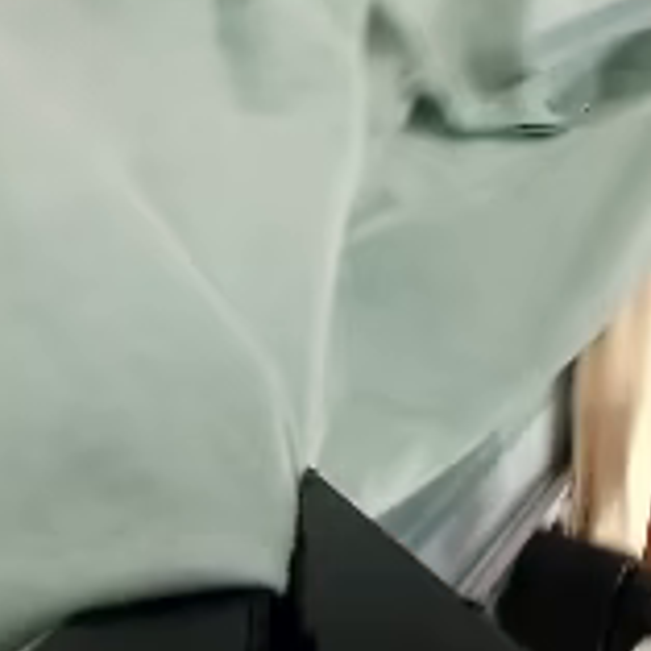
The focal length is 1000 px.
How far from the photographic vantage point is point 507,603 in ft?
2.17

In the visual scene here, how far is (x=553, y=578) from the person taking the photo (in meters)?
0.65

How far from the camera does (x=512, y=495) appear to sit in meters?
0.66

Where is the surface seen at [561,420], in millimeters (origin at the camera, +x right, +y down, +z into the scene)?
(168, 68, 715)

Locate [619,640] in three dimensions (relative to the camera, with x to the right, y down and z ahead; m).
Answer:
(0.178, 0.191, 0.604)

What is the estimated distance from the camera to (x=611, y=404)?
72.2 centimetres

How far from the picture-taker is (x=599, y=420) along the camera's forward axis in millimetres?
725

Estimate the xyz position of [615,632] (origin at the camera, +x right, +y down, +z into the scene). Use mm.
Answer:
(177, 187, 609)

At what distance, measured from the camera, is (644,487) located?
77.9 centimetres

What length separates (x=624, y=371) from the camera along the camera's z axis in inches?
28.26

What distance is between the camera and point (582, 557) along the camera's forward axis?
2.164 ft

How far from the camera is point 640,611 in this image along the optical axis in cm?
60.6
